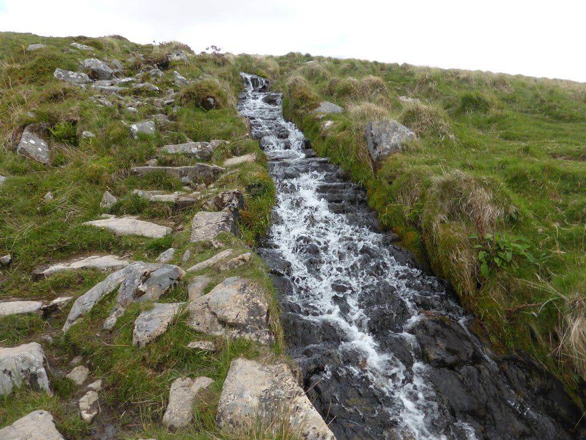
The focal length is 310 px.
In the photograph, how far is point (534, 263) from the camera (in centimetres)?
470

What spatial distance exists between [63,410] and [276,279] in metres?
3.61

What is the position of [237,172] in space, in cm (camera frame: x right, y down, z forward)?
(-148, -126, 824)

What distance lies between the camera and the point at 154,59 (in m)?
16.5

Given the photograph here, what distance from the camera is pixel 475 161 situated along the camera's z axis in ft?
24.8

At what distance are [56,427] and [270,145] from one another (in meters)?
10.2

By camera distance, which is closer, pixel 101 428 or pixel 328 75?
pixel 101 428

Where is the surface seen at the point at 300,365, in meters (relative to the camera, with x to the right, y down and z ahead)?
(0.11, 2.07, 4.40)

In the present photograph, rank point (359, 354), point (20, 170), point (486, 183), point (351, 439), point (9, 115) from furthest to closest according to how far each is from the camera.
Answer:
point (9, 115) → point (20, 170) → point (486, 183) → point (359, 354) → point (351, 439)

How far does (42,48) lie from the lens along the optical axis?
13539 millimetres

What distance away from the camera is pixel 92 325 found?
4.06 m

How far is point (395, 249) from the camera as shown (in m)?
6.61

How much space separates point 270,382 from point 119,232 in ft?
14.3

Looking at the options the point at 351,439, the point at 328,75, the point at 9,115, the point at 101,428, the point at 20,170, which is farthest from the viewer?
the point at 328,75

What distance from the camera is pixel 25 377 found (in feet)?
10.5

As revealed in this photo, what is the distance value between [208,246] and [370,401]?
3.52 metres

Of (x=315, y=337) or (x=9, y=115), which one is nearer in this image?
(x=315, y=337)

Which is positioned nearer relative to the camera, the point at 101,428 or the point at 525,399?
the point at 101,428

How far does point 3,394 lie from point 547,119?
48.9 feet

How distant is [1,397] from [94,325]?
113cm

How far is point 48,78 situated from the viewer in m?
11.6

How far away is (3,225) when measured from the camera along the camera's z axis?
589 centimetres

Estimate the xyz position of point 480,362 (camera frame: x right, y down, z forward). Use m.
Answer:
(2.72, 2.07, 4.46)
